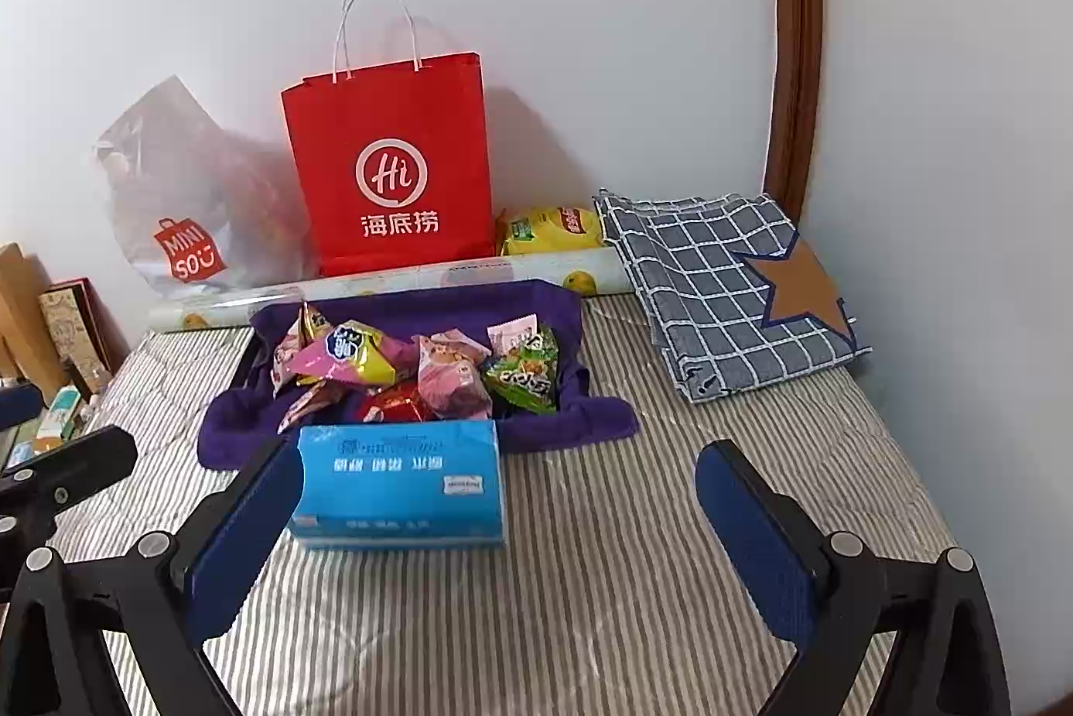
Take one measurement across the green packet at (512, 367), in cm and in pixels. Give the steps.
Actual size ~ 5.9 cm
Edges: (488, 367), (556, 369)
Apparent size = sqrt((556 - 488)**2 + (369 - 367)**2) = 68 px
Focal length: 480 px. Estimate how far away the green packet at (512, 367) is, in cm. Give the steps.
Depth = focal length * actual size / apparent size = 480 * 5.9 / 68 = 41.6 cm
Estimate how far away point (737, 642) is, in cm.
23.3
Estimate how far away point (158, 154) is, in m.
0.41
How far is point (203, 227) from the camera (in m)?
0.49
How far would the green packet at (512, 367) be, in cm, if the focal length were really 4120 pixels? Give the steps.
Depth = focal length * actual size / apparent size = 4120 * 5.9 / 68 = 357.5 cm
